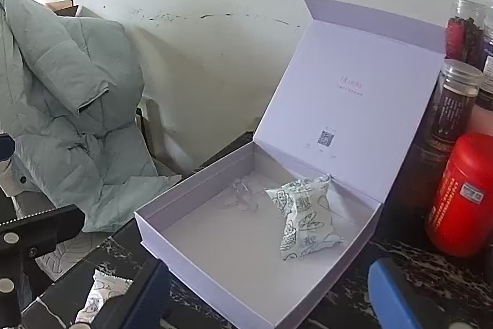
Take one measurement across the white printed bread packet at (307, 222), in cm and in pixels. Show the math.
True size ≈ 9.5 cm
Endpoints: (297, 180), (314, 251)
Size in pixels = √((314 - 297)² + (251 - 180)²) = 73 px
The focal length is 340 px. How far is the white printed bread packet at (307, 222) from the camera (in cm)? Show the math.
Depth = focal length × true size / size in pixels = 340 × 9.5 / 73 = 44.2 cm
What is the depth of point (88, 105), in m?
0.732
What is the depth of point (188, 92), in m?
0.873
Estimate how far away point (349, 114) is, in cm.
45.5
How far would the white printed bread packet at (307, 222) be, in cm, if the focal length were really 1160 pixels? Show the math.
Depth = focal length × true size / size in pixels = 1160 × 9.5 / 73 = 151.0 cm
